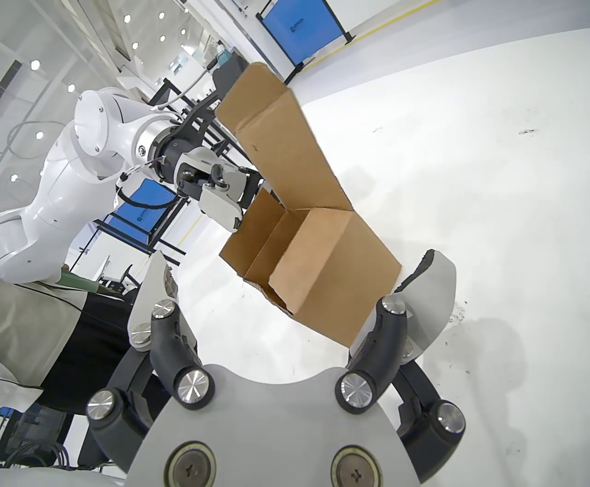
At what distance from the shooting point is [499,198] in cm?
15.3

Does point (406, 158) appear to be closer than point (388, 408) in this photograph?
No

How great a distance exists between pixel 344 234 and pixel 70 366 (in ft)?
2.759

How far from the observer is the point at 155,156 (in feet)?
0.783

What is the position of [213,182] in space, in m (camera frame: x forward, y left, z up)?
(0.201, 0.062, 0.048)

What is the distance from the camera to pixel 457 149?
20.1 cm

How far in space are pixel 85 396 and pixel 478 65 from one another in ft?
3.576

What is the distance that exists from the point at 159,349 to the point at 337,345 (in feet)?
0.511

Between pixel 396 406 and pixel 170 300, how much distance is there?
0.500ft

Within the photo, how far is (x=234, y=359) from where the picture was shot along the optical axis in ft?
0.887

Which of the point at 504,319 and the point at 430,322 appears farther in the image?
the point at 504,319

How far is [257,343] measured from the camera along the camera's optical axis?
256 millimetres

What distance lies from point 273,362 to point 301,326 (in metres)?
0.047

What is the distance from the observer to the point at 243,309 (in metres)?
0.315

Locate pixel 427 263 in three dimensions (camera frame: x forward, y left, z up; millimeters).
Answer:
(83, -56, -11)

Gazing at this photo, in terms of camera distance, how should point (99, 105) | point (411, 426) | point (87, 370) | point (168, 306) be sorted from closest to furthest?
point (411, 426)
point (168, 306)
point (99, 105)
point (87, 370)

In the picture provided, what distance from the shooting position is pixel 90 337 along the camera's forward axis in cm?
64.3

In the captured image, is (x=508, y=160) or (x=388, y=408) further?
(x=508, y=160)

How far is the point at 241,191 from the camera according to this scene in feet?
0.854

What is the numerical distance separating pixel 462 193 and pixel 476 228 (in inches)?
1.49

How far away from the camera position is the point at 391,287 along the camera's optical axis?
17.3 cm

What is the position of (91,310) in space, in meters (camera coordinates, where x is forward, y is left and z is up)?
(0.682, 0.598, -0.233)

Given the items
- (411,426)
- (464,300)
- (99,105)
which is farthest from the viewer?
(99,105)
